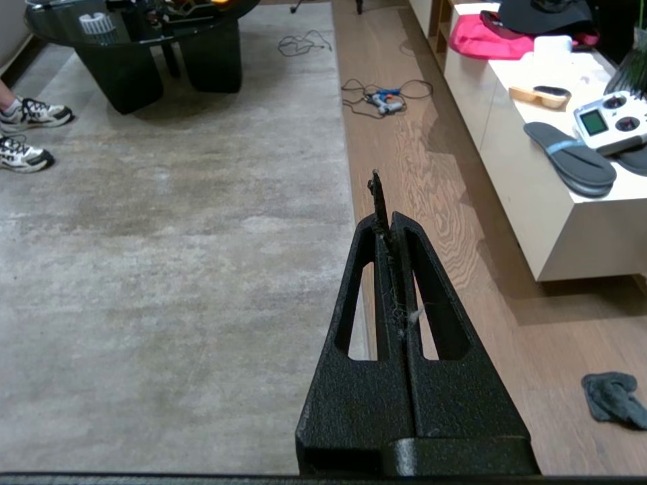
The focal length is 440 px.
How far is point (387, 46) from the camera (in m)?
2.311
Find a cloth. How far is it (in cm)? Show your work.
Location: (617, 401)
Endpoints: (616, 422), (626, 373)
Apparent size = sqrt((626 - 616)^2 + (422 - 373)^2) = 50 px
Physical size ≈ 11.8 cm
Distance = focal length * physical size / apparent size = 440 * 11.8 / 50 = 103.8 cm
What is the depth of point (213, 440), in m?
1.011
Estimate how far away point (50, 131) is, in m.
1.829
